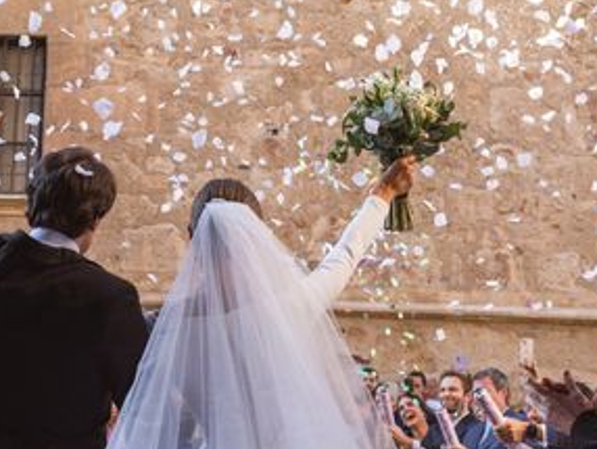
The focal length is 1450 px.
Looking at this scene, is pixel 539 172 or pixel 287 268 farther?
pixel 539 172

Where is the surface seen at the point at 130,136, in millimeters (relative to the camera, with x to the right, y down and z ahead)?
(-1437, -749, 12326)

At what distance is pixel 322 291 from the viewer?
463cm

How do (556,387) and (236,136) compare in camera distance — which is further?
(236,136)

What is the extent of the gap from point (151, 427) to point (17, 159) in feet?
28.5

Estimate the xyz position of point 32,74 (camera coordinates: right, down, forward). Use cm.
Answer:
(-234, -132, 1257)

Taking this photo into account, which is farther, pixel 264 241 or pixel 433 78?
pixel 433 78

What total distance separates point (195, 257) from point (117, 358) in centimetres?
46

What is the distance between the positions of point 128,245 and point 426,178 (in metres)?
2.59

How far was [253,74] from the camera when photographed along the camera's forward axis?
40.8 feet

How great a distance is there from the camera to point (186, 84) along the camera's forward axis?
488 inches

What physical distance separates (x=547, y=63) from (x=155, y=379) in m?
8.96

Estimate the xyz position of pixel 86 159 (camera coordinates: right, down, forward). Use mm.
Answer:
(-619, -188, 4202)

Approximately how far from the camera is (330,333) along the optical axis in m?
4.51

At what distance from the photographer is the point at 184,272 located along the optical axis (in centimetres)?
443

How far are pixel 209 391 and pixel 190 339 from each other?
17 cm

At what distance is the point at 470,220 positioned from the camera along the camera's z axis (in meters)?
12.4

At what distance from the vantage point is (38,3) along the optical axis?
12.4m

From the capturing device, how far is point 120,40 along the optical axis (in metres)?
12.4

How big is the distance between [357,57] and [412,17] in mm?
588

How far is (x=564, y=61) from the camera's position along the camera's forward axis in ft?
41.3
